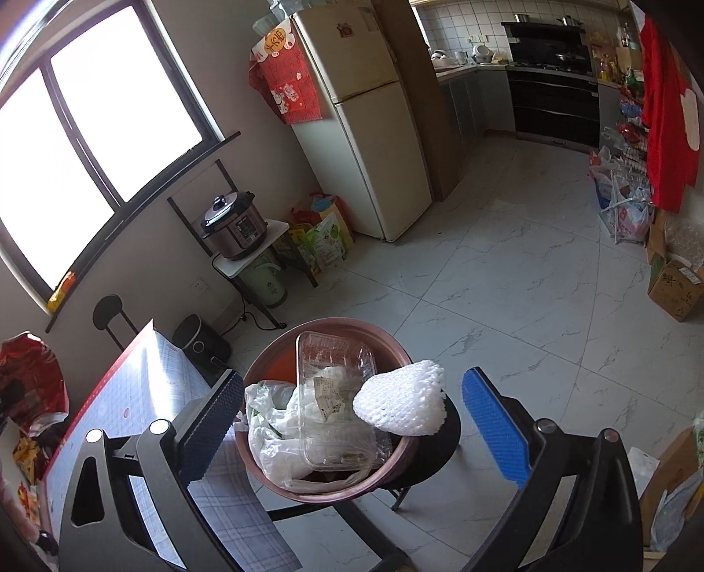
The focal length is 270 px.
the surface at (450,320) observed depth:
44 inches
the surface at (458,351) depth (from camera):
40 inches
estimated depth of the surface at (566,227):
46 inches
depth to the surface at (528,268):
44 inches
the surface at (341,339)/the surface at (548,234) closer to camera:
the surface at (341,339)
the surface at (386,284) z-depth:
55 inches
